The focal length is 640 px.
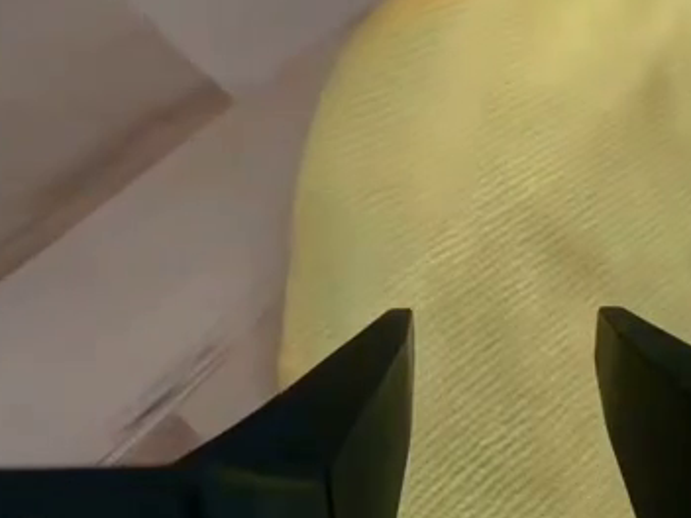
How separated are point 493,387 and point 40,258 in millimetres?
97

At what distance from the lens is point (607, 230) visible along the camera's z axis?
14.5 cm

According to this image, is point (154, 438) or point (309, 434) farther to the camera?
point (154, 438)

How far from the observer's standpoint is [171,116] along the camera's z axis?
0.15 metres

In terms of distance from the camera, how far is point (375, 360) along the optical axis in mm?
84

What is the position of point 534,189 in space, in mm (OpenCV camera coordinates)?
(45, -17, 147)

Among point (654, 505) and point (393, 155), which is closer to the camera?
point (654, 505)

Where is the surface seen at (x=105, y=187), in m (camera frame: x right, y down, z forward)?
(-0.051, -0.016, 0.145)

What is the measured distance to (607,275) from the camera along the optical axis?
14.2 cm

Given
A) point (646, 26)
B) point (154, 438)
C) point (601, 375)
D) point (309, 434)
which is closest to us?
point (309, 434)

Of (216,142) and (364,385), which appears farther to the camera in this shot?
(216,142)

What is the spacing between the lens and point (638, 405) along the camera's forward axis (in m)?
0.08

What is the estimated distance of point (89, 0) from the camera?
0.523 feet

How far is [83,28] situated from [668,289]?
0.15 m

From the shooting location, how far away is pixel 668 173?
0.494 feet

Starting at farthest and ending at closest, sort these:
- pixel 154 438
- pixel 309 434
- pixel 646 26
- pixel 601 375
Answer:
pixel 646 26 → pixel 154 438 → pixel 601 375 → pixel 309 434

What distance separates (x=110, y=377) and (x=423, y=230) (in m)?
0.07

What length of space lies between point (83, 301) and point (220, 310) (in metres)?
0.03

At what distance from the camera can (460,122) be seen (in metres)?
0.15

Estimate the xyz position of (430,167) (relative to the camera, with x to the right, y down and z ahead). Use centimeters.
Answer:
(2.0, -2.1, 14.7)

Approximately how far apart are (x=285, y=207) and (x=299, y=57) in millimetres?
39

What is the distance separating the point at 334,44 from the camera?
0.16 metres

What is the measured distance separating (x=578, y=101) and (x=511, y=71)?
1.9 centimetres
